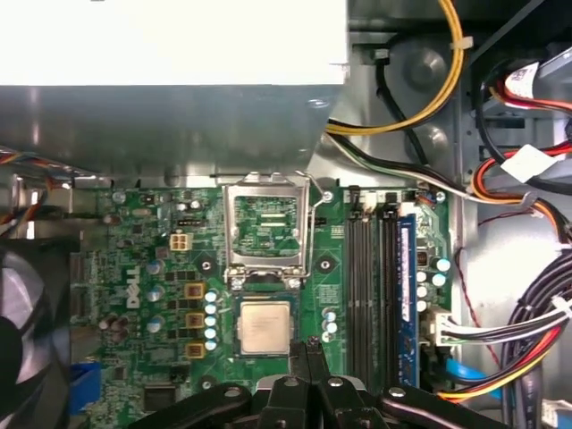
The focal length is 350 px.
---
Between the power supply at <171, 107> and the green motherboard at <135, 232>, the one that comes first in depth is the power supply.
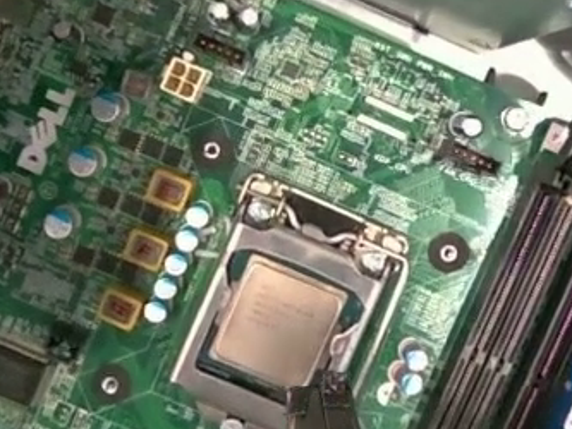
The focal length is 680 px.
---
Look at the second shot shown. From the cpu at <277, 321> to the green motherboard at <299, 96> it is 65 mm.
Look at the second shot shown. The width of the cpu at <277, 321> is 31 mm.
